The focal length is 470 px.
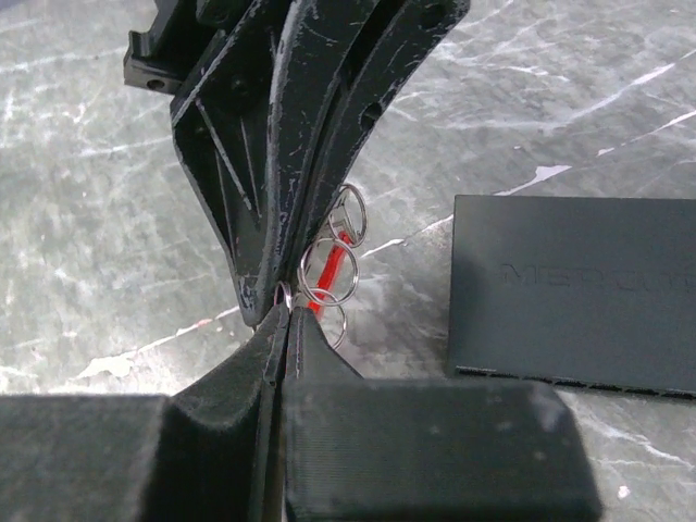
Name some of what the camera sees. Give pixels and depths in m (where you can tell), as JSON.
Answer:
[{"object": "small ring", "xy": [282, 295]}, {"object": "black flat box", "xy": [605, 295], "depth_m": 0.234}, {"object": "red strip", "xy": [328, 273]}]

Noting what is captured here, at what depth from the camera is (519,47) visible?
1.180 feet

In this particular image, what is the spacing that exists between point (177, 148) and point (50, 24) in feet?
1.54

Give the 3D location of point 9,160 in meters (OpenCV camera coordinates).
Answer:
(-0.296, -0.088, 0.387)

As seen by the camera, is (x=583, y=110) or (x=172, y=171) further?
(x=172, y=171)

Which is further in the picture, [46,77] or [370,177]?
[46,77]

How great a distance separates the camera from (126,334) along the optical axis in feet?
0.94

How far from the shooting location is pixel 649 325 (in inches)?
8.84

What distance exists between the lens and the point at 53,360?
284 millimetres

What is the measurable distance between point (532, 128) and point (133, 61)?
10.12 inches

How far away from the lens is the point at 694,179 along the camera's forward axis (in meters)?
0.28

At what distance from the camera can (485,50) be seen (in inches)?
14.30

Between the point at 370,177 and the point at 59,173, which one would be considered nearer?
the point at 370,177

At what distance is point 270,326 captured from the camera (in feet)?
0.39

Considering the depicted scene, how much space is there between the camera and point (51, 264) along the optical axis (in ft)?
1.06

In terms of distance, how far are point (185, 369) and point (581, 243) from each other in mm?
226

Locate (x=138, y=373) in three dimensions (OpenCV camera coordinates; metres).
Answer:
(-0.125, 0.067, 0.272)

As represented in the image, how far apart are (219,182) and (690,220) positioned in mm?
230
